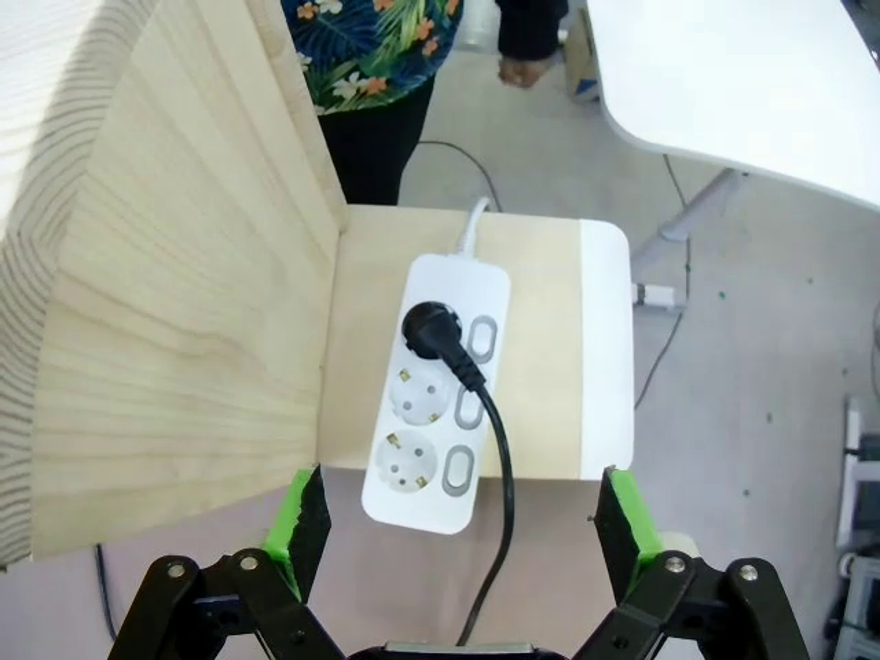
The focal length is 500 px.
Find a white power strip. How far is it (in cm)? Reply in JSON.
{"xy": [432, 425], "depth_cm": 30.4}
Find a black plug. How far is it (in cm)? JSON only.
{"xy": [432, 326], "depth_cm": 29.3}
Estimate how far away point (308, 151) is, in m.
0.250
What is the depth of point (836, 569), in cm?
119.8
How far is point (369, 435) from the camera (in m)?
0.340
